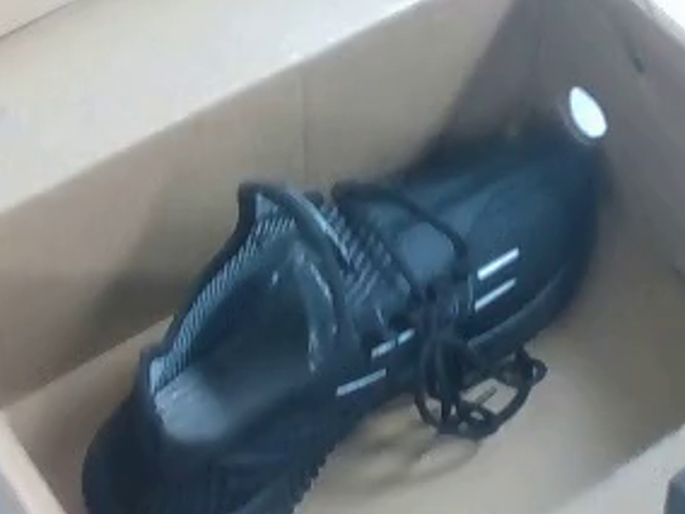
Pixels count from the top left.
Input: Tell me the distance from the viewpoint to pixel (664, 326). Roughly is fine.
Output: 65 centimetres
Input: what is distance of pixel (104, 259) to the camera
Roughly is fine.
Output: 59 centimetres
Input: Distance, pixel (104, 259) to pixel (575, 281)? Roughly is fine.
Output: 21 centimetres
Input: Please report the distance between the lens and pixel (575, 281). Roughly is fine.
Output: 66 centimetres
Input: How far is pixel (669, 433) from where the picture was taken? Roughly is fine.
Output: 62 centimetres
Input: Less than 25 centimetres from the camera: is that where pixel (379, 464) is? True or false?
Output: False
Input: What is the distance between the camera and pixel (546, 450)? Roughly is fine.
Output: 62 centimetres
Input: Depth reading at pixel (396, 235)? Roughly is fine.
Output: 61 centimetres
